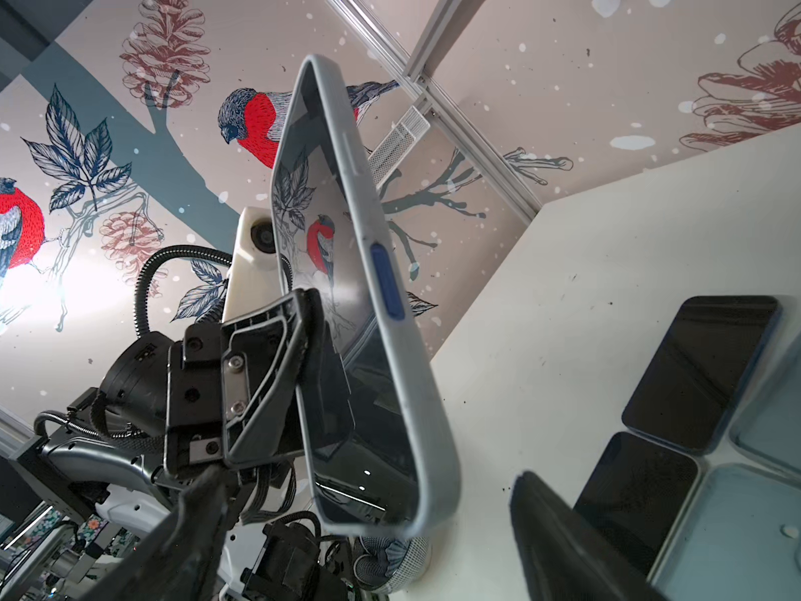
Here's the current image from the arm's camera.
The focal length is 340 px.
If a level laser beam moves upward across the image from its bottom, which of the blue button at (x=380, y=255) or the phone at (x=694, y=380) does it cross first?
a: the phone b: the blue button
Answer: a
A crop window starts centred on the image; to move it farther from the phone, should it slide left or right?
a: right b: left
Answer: b
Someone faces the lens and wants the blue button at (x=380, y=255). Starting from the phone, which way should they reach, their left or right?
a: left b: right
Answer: b
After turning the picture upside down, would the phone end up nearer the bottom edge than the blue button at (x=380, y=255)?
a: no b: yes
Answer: a
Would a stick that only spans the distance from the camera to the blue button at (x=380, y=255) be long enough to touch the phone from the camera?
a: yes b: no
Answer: b
